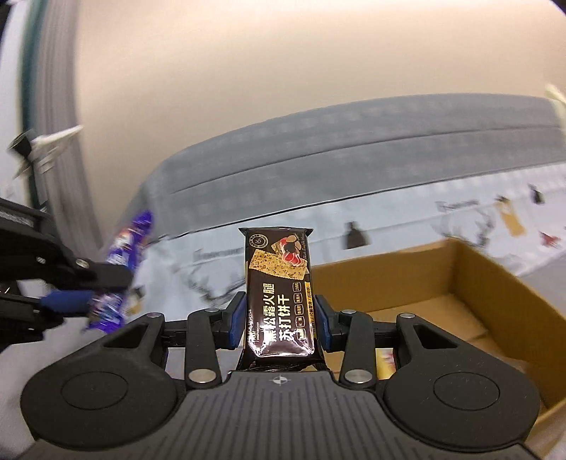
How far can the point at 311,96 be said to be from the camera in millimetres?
759

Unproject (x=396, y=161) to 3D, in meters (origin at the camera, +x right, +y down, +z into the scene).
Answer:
(0.290, -0.189, 0.604)

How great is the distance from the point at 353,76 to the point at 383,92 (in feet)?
0.363

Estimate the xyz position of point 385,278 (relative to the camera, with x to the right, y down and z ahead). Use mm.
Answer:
(169, 67, 405)

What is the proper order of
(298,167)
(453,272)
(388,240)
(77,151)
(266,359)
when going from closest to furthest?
(266,359)
(453,272)
(388,240)
(298,167)
(77,151)

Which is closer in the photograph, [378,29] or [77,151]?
[378,29]

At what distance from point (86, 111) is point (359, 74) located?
1.120 meters

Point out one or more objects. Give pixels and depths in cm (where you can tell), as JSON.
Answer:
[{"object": "open cardboard box", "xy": [474, 280], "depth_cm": 32.6}, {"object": "yellow packet", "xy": [384, 364]}, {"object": "dark brown cracker packet", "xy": [279, 290], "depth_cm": 14.0}]

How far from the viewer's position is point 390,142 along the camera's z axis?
23.91 inches

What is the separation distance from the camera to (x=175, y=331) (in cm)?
8.3

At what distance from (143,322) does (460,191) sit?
28.42 inches

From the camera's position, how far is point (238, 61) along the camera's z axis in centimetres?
74.9

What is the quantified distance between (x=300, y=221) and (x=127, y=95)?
33.58 inches

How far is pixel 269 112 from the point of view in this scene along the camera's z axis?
0.788 m

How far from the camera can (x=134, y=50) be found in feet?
2.458

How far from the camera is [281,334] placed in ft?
0.399

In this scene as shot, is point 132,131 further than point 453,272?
Yes

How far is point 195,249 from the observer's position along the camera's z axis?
65.1 cm
